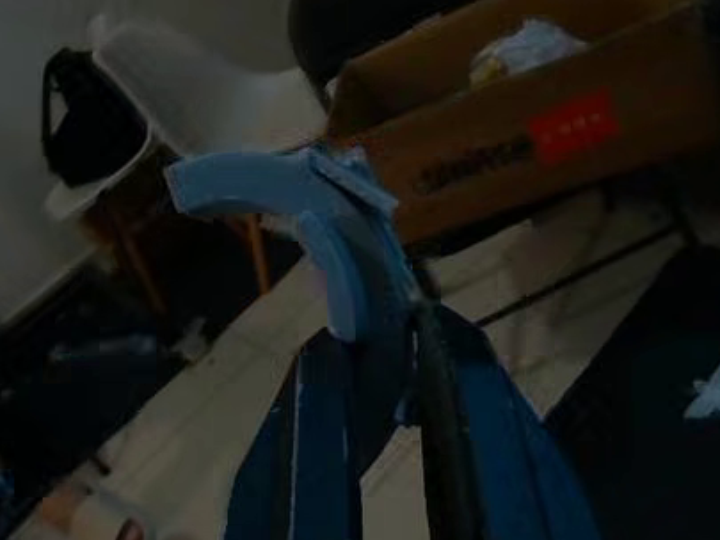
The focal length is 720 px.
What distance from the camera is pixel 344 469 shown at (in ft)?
0.25

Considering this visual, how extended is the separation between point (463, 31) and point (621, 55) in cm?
30.5

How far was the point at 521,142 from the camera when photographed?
2.802 ft

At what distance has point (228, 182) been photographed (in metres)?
0.12

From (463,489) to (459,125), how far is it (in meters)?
0.80

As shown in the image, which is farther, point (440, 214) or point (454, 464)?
point (440, 214)

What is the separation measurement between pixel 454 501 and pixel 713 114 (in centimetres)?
88.3

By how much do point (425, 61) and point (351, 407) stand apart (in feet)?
3.42

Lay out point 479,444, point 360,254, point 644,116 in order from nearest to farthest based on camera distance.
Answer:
point 479,444, point 360,254, point 644,116

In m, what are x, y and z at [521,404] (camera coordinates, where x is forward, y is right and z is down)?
(0.086, 0.019, 0.015)

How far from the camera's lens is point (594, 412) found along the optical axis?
109.0 centimetres

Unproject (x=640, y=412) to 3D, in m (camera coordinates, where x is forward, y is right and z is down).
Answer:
(1.053, 0.393, 0.199)

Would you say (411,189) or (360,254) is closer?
(360,254)

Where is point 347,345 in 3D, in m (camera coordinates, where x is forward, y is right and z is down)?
(0.100, -0.002, 0.010)

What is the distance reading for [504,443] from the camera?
0.08m

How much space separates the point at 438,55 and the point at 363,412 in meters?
1.03

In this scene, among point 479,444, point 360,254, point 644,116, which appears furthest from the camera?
point 644,116

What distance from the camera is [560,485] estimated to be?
0.249 ft

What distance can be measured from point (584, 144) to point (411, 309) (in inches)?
31.85

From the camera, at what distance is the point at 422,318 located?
9.7cm

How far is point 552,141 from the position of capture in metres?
0.85

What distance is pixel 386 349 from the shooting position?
0.333 ft

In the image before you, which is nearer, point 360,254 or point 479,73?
point 360,254
